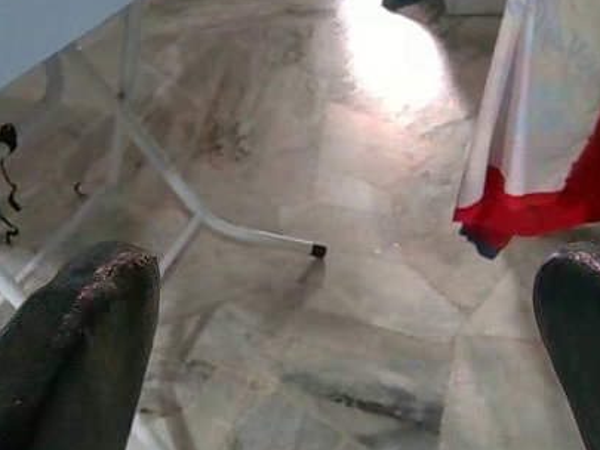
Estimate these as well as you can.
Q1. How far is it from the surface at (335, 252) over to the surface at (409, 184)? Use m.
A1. 0.253 m

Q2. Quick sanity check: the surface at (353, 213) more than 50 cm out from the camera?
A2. yes

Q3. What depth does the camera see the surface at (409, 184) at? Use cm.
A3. 126.2 cm

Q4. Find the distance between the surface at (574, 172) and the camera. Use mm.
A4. 713 mm

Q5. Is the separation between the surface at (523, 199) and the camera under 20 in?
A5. no

